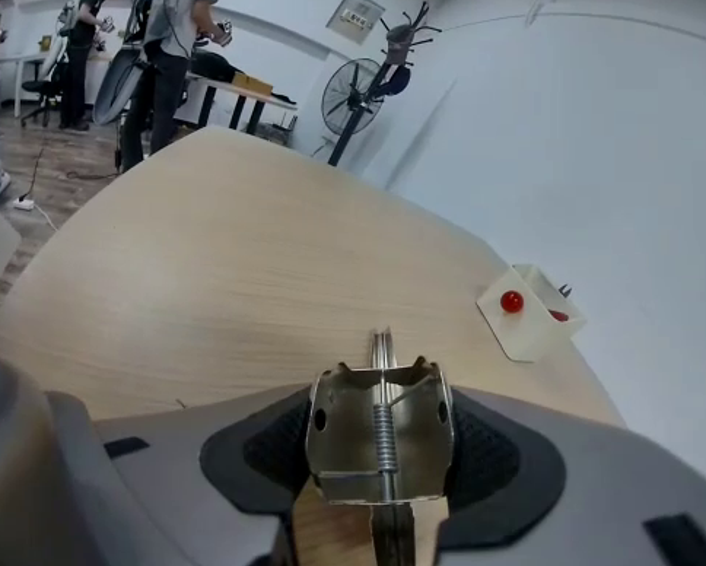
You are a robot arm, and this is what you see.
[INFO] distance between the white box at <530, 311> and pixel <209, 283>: 35.4 cm.
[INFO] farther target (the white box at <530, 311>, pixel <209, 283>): The white box at <530, 311>.
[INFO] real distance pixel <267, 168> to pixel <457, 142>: 123.2 cm.
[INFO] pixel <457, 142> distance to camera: 107.6 cm.
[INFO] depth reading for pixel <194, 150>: 28.1 cm.
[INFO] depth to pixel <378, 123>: 209.1 cm.
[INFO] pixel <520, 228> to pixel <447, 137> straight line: 83.6 cm.
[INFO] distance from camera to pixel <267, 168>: 34.6 cm.
